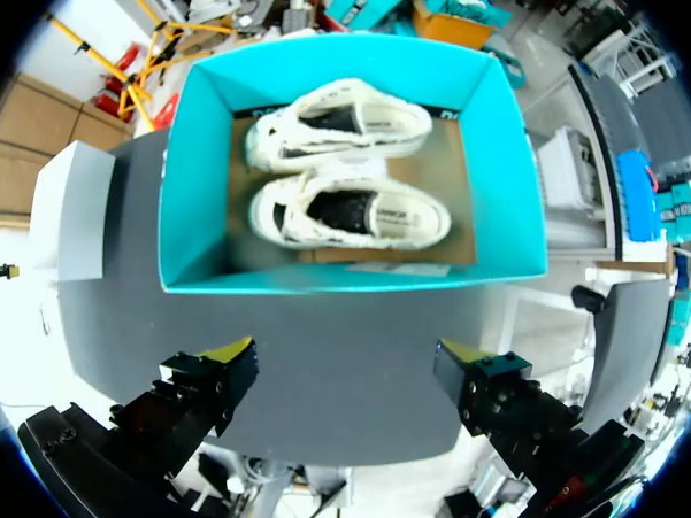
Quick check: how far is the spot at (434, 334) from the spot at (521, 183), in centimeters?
25.3 cm.
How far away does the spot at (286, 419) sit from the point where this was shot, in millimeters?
352 mm.
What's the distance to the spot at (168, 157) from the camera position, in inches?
7.6 in.
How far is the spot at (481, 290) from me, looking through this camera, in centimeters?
35.0 cm.
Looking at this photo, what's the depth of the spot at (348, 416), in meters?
0.352 m.
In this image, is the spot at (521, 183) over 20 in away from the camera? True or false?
False.
